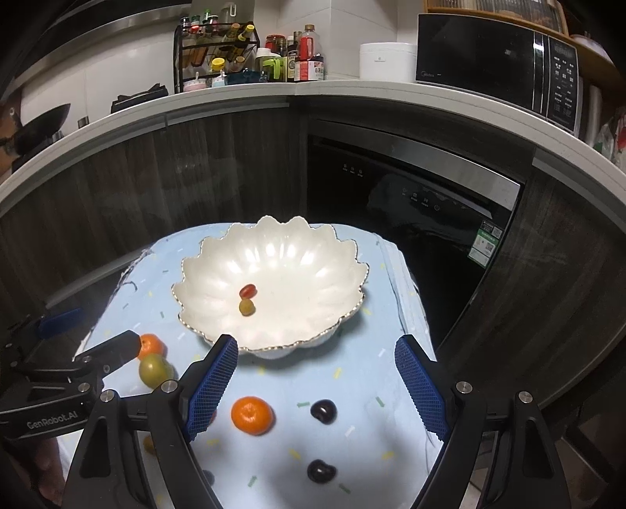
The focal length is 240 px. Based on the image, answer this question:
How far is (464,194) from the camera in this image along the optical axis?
35.7 centimetres

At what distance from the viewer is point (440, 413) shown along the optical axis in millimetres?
63

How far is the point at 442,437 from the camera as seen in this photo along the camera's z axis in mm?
57

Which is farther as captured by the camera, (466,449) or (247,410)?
(247,410)

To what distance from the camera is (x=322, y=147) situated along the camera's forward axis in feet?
2.026

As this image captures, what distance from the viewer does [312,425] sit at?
9.05 inches

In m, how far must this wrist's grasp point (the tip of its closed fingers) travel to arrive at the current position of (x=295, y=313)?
0.224

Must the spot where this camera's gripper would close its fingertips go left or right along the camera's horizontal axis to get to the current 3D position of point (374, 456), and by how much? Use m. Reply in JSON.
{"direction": "right", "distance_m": 0.064}

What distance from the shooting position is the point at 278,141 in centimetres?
65.0

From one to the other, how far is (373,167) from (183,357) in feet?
1.736

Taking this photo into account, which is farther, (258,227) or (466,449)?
(258,227)

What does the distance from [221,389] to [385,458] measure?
8.44 inches

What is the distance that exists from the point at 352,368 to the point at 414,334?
106mm

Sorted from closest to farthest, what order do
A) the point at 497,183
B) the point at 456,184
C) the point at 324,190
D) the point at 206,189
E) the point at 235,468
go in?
1. the point at 235,468
2. the point at 497,183
3. the point at 456,184
4. the point at 206,189
5. the point at 324,190

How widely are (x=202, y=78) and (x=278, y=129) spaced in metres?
0.378

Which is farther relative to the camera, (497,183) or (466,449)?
(497,183)

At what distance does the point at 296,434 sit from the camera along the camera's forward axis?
22.1 centimetres

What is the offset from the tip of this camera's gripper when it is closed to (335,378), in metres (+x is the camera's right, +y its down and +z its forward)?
(0.025, 0.095, 0.147)

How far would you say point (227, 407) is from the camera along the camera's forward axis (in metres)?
0.242

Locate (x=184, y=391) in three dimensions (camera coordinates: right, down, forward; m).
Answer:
(-0.046, 0.043, 0.069)

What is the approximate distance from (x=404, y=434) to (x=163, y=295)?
0.431 metres

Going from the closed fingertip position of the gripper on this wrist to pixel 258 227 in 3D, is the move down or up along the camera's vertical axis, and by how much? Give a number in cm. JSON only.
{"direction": "up", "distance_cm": 11.8}

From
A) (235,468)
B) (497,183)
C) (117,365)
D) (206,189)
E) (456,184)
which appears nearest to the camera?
(117,365)

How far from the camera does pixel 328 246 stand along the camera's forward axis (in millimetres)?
409

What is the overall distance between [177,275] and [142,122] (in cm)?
39.7

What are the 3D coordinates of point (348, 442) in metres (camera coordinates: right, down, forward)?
(0.038, 0.186, 0.212)

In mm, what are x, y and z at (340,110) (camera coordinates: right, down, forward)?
(68, -401, 502)
